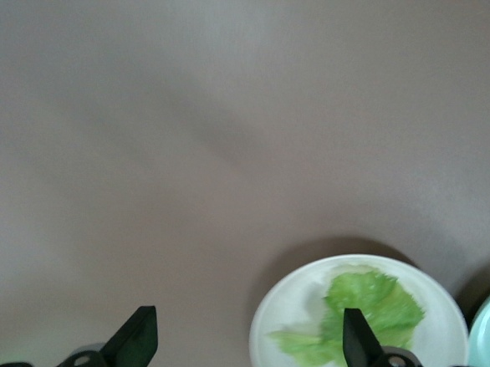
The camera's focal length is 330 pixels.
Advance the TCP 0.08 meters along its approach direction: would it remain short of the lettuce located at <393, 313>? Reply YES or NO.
YES.
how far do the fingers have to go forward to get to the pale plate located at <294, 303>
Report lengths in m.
About 0.197 meters.
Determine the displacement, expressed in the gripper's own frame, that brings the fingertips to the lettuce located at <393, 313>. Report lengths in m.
Right by 0.142 meters, down by 0.071 meters, forward by 0.177 meters.
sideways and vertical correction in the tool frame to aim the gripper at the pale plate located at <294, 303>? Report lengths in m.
Right by 0.038 meters, down by 0.067 meters.
